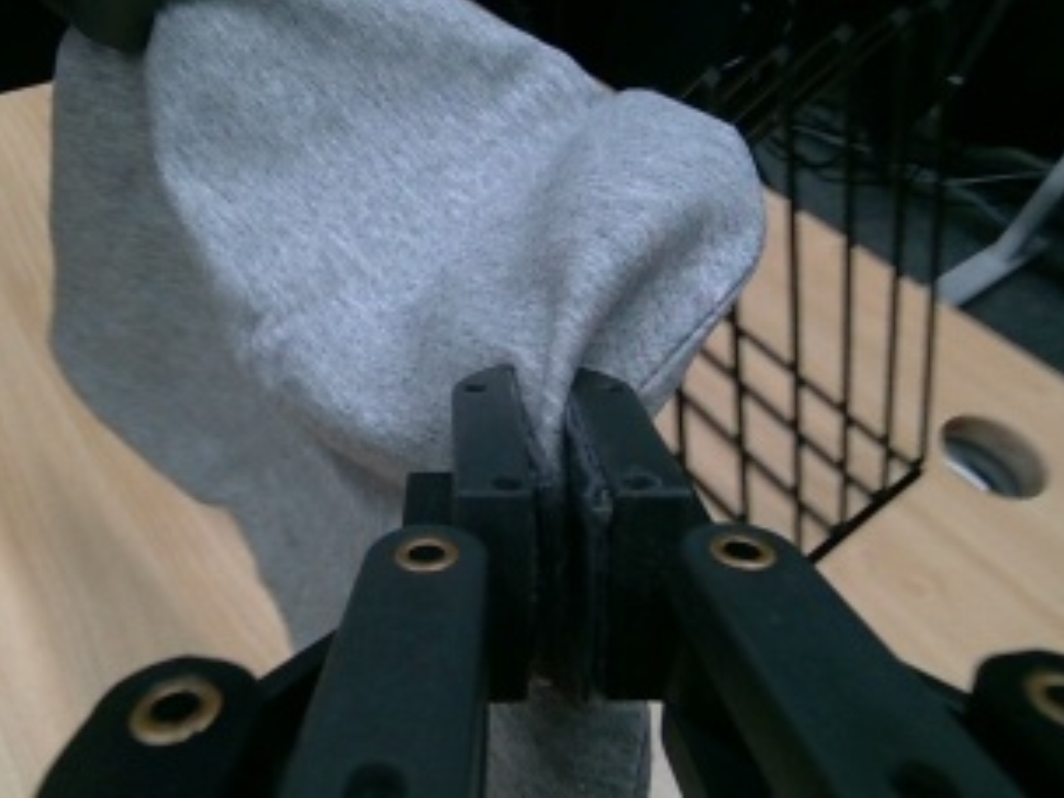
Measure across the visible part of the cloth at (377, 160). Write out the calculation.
True size ≈ 15.9 cm
Edge pixels: (63, 372), (548, 47)
Apparent size = √((548 - 63)² + (372 - 47)²) = 584 px
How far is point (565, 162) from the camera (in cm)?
16.3
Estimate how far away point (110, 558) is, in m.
0.296
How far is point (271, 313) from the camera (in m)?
0.162
